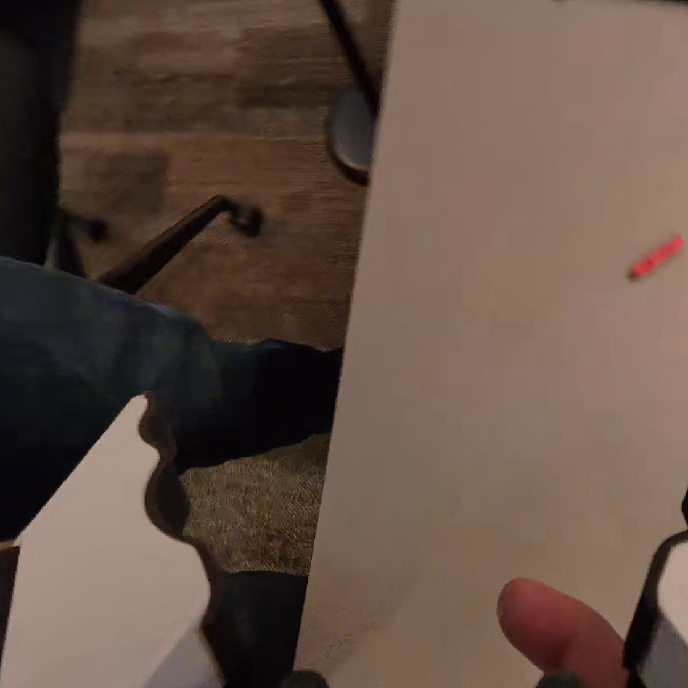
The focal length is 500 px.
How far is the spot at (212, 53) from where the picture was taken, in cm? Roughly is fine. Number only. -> 131
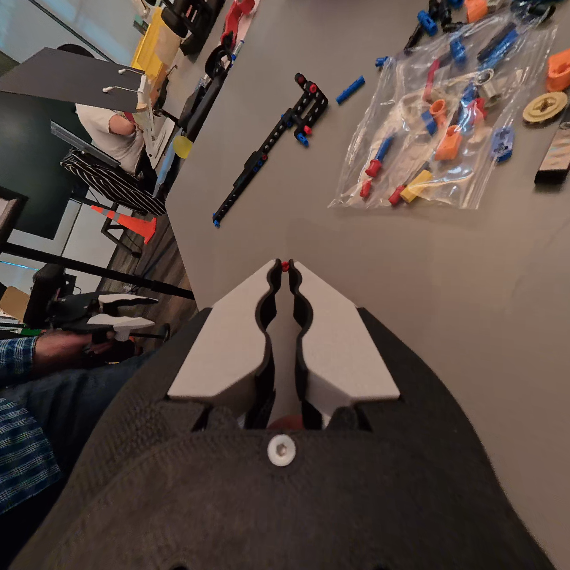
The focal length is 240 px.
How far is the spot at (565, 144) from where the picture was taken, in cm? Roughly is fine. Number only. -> 9
